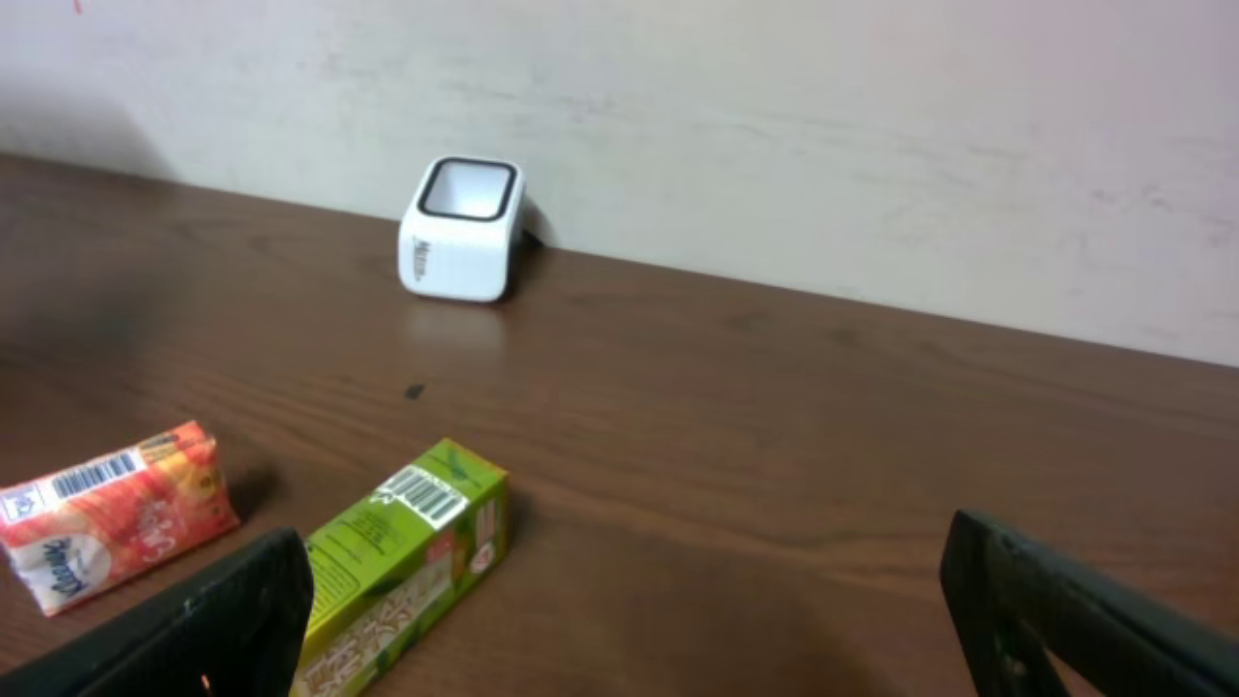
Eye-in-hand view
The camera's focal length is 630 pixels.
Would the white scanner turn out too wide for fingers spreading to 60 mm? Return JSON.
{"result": true}
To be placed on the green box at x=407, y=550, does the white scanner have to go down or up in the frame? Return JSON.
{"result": "down"}
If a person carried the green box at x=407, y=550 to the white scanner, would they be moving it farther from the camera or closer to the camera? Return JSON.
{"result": "farther"}
